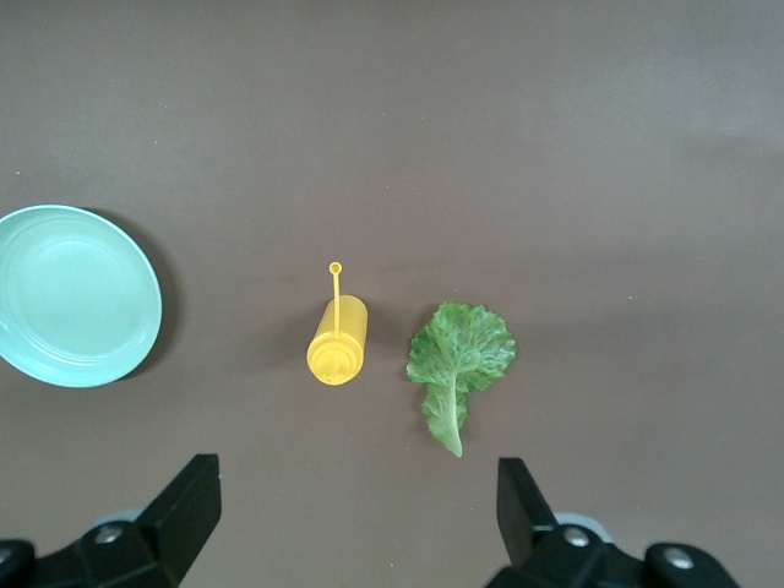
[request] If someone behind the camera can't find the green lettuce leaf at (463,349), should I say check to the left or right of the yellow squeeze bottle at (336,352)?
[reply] right
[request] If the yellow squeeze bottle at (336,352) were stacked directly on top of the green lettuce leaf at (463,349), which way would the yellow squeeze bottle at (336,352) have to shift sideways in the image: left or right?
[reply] right
